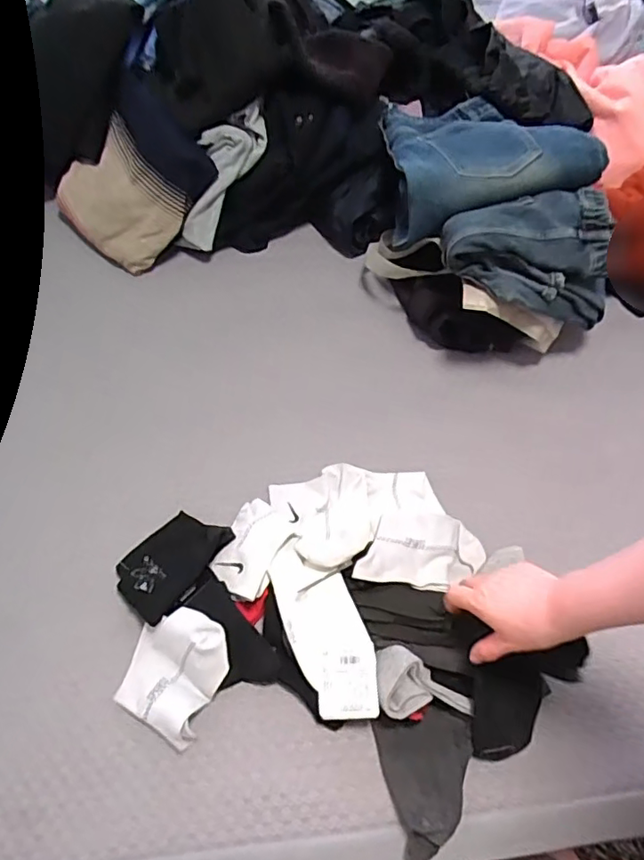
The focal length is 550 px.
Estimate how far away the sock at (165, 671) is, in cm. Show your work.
Endpoints: (203, 614), (147, 725)
True size ~ 13.9 cm
Apparent size = sqrt((203 - 147)**2 + (725 - 614)**2) = 124 px
Depth = focal length * true size / apparent size = 550 * 13.9 / 124 = 61.7 cm
